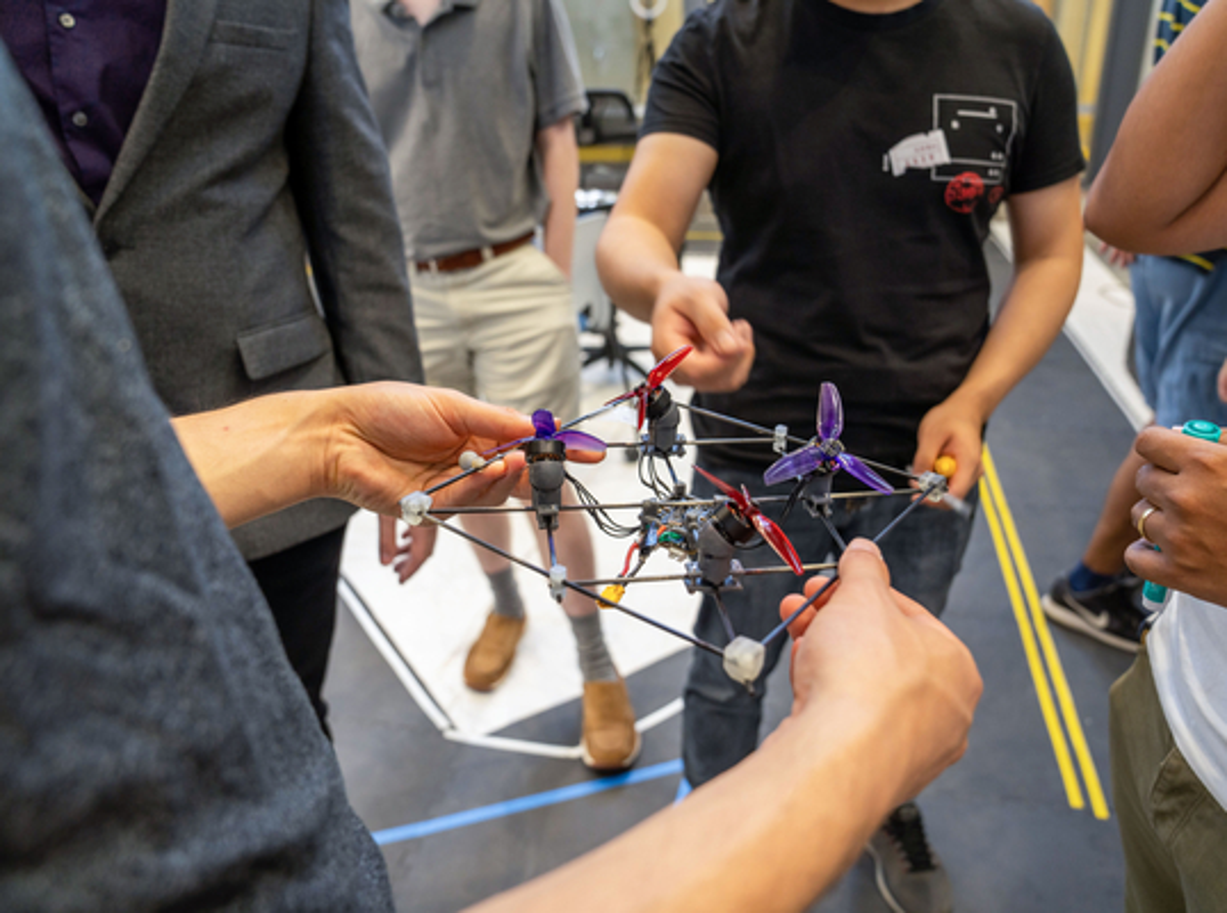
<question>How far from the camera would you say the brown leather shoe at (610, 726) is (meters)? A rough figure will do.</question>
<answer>1.7 metres from the camera.</answer>
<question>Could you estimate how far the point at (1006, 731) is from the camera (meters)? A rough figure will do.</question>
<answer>1.7 metres.</answer>
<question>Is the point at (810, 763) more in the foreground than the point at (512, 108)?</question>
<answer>Yes</answer>
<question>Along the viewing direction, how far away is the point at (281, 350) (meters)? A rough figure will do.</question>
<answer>Estimated at 1.1 metres.</answer>
